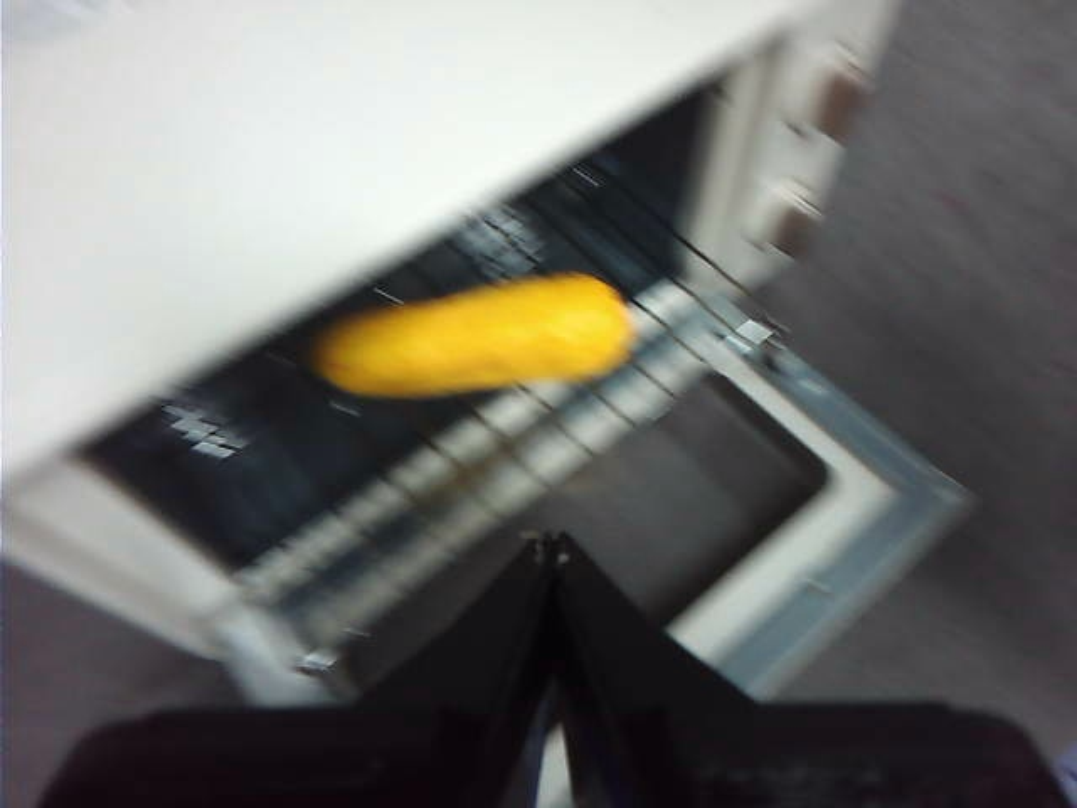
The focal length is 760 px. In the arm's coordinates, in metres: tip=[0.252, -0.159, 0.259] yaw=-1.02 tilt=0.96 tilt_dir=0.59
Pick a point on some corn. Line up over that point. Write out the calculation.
Corn: at (559, 327)
Where the gripper would land: (592, 801)
Error right in the picture ≈ -0.002 m
Error up in the picture ≈ 0.127 m
Picture right, in the arm's axes = (cos(yaw), sin(yaw)) = (cos(-1.02), sin(-1.02)) = (0.523, -0.852)
Picture up, in the arm's axes = (-sin(yaw), cos(yaw)) = (0.852, 0.523)
Move = error right · picture right + error up · picture up = -0.002 · (0.523, -0.852) + 0.127 · (0.852, 0.523) = (0.107, 0.068) m
New position = tip + move = (0.252, -0.159) + (0.107, 0.068) = (0.359, -0.091) m
Length of the move = √(0.107² + 0.068²) = 0.127 m
Lined up before the move (within 0.02 m)? 0.127 ≥ 0.02, so no
